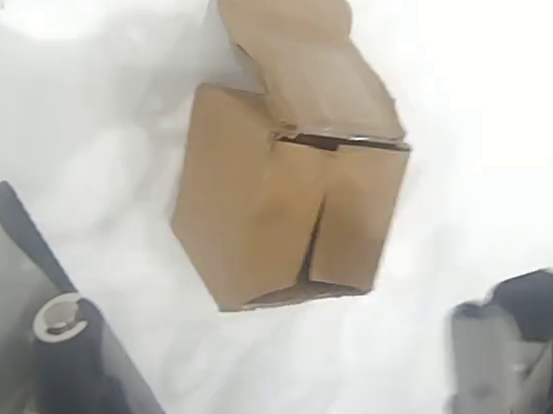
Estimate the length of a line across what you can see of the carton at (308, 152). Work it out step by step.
Physical size ≈ 10.7 cm
Endpoints: (188, 128), (405, 172)
Size in pixels = √((405 − 188)² + (172 − 128)²) = 221 px
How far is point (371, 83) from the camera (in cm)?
24.9
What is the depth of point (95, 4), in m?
0.20
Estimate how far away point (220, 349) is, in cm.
31.8
